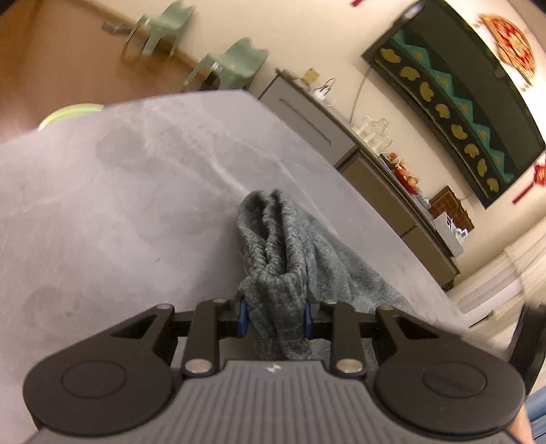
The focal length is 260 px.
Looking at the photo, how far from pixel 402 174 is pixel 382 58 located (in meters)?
0.762

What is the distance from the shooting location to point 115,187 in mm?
173

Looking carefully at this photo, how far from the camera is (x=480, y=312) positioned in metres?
1.463

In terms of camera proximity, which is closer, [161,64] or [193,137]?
[193,137]

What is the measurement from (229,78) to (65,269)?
5.222 feet

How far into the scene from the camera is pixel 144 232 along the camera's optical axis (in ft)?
0.568

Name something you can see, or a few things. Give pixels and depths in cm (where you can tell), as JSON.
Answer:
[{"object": "table", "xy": [118, 204], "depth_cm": 16.8}, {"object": "bunched knit garment", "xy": [275, 273]}]

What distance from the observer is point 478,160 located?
1290 millimetres

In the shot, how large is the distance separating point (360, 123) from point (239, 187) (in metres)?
1.355

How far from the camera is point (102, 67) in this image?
1.033 meters

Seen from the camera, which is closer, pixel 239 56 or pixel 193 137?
pixel 193 137

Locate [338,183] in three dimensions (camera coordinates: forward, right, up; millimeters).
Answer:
(512, 130, 99)

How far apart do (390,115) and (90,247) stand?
178.9 centimetres

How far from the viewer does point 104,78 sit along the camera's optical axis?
3.247ft

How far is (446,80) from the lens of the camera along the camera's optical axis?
113.2 centimetres

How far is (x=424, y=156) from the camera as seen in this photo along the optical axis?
4.954ft

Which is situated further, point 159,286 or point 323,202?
point 323,202

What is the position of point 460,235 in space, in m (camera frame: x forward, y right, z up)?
(1.401, 1.269, -0.029)
